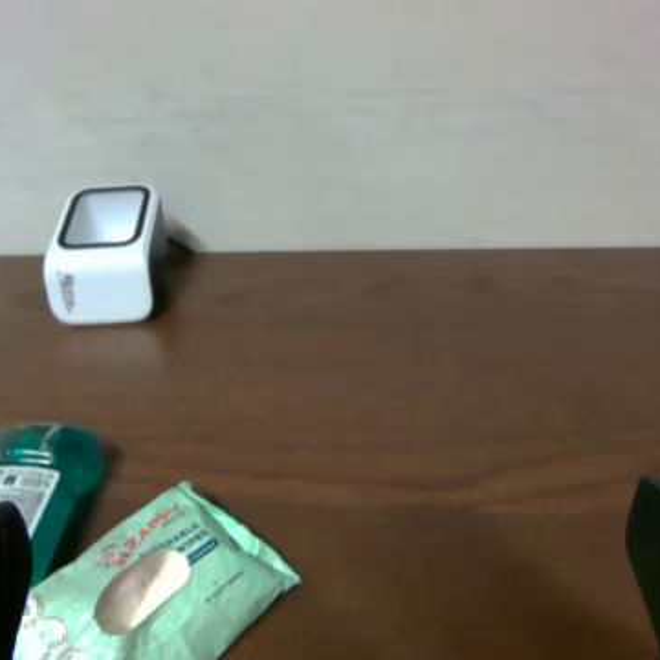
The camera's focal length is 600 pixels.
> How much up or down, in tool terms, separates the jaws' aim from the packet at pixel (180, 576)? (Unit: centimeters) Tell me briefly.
Estimate: 12.3 centimetres down.
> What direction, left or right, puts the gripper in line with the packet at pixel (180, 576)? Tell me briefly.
Left, as far as I can tell.
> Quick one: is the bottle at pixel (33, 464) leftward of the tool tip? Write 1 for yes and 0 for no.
1
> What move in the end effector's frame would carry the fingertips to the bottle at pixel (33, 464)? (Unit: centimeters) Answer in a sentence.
Move the gripper 14.3 centimetres left, 11.8 centimetres down and 17.3 centimetres forward.
